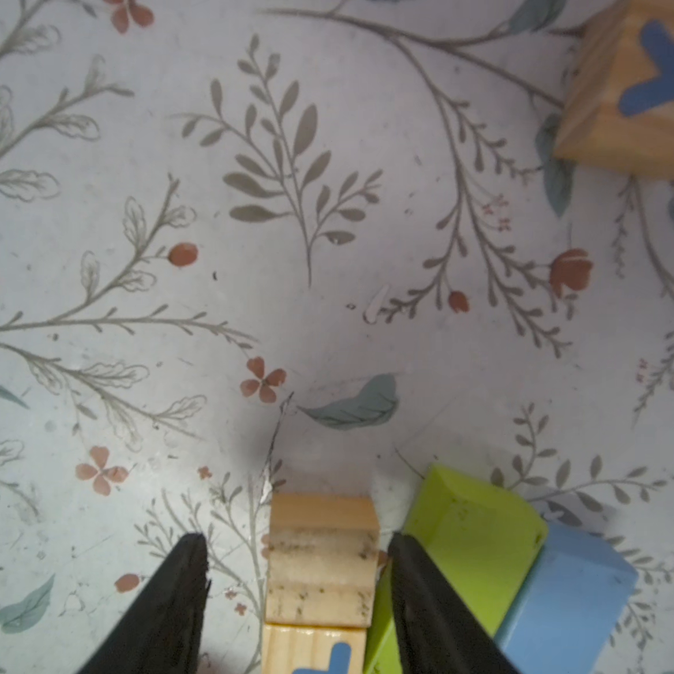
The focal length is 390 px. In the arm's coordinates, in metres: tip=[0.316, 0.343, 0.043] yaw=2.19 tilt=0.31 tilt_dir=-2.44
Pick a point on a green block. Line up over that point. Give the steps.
Green block: at (474, 535)
Where the gripper would land: (296, 533)
Error right in the picture ~ 0.047 m
Error up in the picture ~ -0.001 m
Picture right, in the arm's axes = (cos(yaw), sin(yaw)) = (cos(2.19), sin(2.19)) = (-0.580, 0.814)
Picture up, in the arm's axes = (-sin(yaw), cos(yaw)) = (-0.814, -0.580)
Move = error right * picture right + error up * picture up = 0.047 * (-0.580, 0.814) + (-0.001) * (-0.814, -0.580) = (-0.026, 0.039) m
Target = tip + move = (0.316, 0.343) + (-0.026, 0.039) = (0.290, 0.382) m
Length of the move = sqrt((-0.026)**2 + 0.039**2) = 0.047 m
Lined up already (within 0.02 m)? 0.047 >= 0.02, so no
